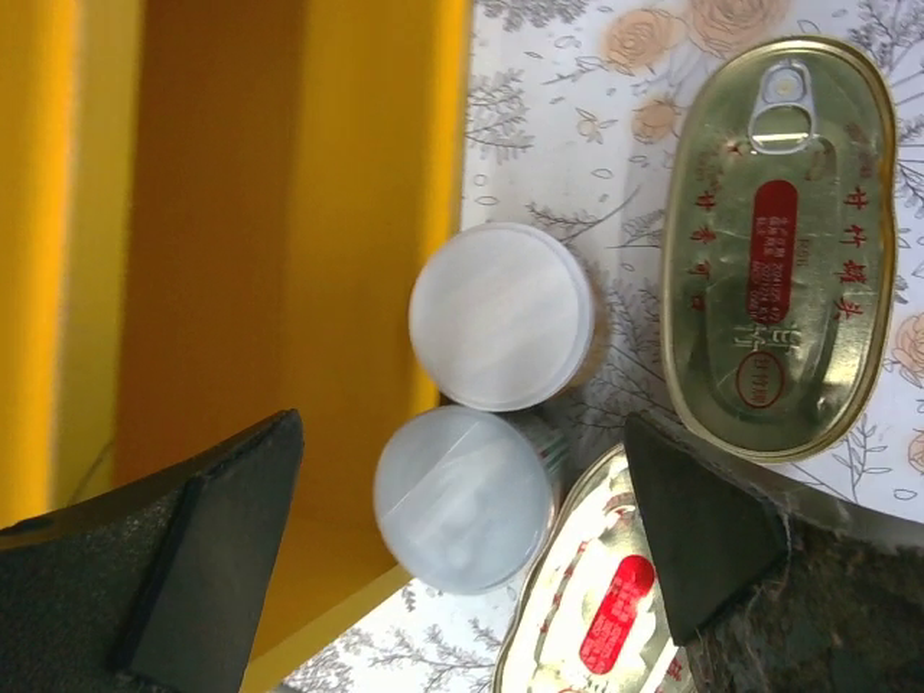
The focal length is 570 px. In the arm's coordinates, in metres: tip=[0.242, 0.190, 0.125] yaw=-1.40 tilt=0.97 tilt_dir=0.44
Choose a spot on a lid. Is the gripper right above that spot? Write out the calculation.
Lid: at (501, 302)
Spot straight below the gripper: (518, 413)
Offset right in the picture ≈ -0.005 m
Offset up in the picture ≈ 0.038 m
Picture right, in the arm's axes = (cos(yaw), sin(yaw)) = (cos(-1.40), sin(-1.40)) = (0.170, -0.985)
Picture up, in the arm's axes = (-sin(yaw), cos(yaw)) = (0.985, 0.170)
Move = offset right * picture right + offset up * picture up = -0.005 * (0.170, -0.985) + 0.038 * (0.985, 0.170) = (0.037, 0.011) m
Goal = tip + move = (0.242, 0.190) + (0.037, 0.011) = (0.279, 0.201) m
Distance to move = sqrt(0.037^2 + 0.011^2) = 0.039 m
Lined up (within 0.02 m)? 0.039 >= 0.02, so no
